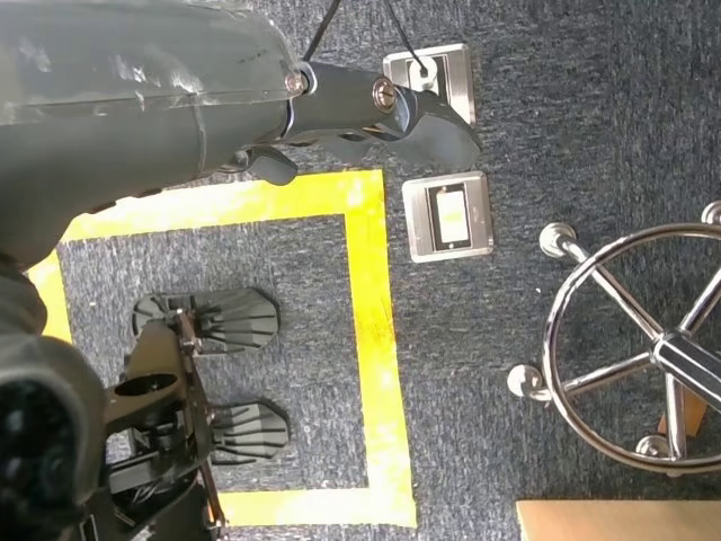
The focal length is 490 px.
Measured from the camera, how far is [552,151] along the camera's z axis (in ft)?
2.33

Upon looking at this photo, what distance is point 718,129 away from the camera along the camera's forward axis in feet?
2.25

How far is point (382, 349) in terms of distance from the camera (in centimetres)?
76.5

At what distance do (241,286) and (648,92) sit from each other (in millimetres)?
659

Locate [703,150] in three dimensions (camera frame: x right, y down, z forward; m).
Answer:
(0.487, -0.171, 0.691)

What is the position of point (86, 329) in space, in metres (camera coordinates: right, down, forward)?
(-0.445, 0.096, 0.775)

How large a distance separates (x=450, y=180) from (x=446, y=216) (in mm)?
53

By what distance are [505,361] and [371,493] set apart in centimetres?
31.3

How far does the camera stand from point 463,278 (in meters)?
0.74

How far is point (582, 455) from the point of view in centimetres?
77.4

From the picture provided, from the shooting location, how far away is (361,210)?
28.96 inches

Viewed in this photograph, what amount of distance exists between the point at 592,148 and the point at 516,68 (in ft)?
0.52

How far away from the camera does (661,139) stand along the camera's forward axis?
2.275ft

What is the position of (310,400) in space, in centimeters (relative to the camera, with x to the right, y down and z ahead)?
(-8.1, 21.1, 78.4)

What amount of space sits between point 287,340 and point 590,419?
19.30 inches

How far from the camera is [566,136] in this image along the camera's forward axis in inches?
27.72

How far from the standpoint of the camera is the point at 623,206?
2.330ft

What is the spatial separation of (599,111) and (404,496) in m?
0.67
